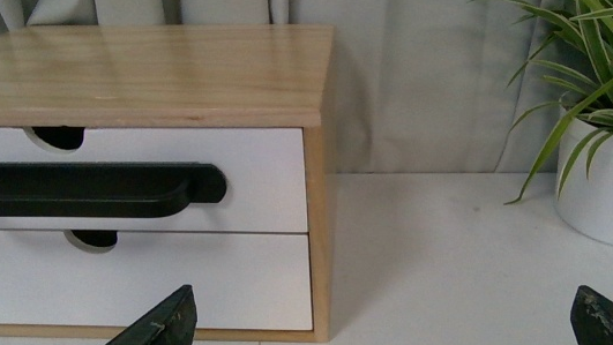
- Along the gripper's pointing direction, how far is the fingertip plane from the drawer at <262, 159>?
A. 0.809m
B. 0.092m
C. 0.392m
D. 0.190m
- D.
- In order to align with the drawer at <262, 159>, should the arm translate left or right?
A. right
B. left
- B.
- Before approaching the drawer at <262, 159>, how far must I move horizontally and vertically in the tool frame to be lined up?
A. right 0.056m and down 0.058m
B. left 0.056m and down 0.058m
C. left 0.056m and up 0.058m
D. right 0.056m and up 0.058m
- B.
